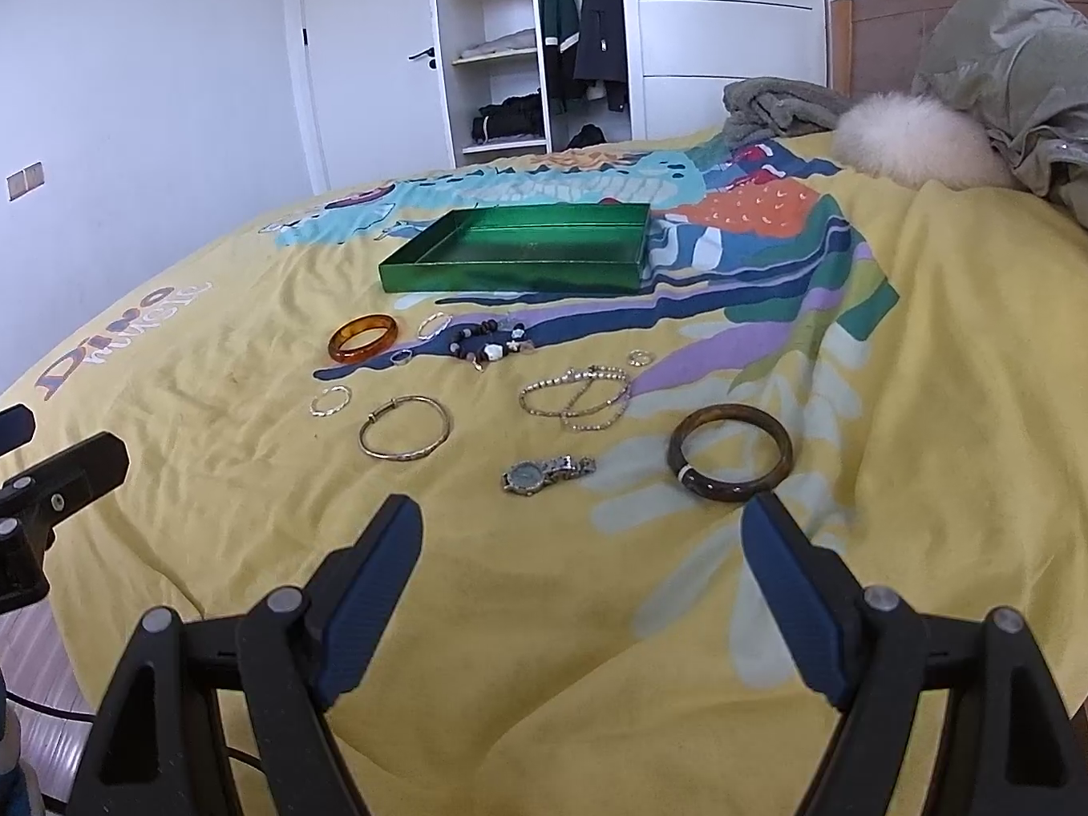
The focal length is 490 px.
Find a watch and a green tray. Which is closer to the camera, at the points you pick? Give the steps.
Watch: at (529, 476), depth ≈ 29.5 cm
Green tray: at (591, 248), depth ≈ 60.2 cm
Comparison: 29.5 < 60.2
Closer: watch
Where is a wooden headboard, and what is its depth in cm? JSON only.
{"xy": [876, 42], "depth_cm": 92.6}
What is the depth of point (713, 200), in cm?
70.9
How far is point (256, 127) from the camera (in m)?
1.912
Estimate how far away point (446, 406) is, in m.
0.362
